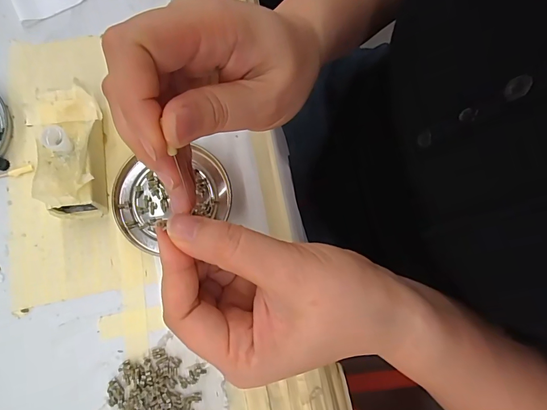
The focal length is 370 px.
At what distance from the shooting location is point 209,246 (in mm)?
156

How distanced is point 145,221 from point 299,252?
0.426 ft

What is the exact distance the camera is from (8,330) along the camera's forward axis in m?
0.222

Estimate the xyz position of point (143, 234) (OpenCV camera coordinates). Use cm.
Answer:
(-9.0, 2.0, 24.5)

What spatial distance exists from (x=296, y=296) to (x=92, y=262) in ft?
0.510

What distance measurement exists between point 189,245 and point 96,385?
14.3 cm

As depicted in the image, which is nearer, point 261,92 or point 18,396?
point 261,92

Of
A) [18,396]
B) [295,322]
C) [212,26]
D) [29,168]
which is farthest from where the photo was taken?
[29,168]

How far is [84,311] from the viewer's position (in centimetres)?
23.2

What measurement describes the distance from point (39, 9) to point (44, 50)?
0.116 feet

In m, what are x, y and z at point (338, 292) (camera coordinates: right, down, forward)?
(0.025, 0.036, 0.160)

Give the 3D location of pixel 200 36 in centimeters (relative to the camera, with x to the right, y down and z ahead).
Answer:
(-2.8, -6.4, 13.7)

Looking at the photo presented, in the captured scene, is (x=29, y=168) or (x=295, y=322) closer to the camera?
(x=295, y=322)

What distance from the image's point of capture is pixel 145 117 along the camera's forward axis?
13.0 cm

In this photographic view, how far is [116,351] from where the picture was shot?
23.0cm

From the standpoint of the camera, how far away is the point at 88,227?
242 mm

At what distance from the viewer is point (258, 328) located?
166 mm

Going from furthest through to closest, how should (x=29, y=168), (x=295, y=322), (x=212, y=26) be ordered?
(x=29, y=168)
(x=295, y=322)
(x=212, y=26)

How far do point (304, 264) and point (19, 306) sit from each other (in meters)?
0.200

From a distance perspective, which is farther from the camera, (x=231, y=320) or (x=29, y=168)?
(x=29, y=168)

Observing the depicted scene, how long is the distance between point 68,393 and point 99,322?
0.157 feet

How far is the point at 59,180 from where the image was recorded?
8.42 inches

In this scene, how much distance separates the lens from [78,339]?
228mm
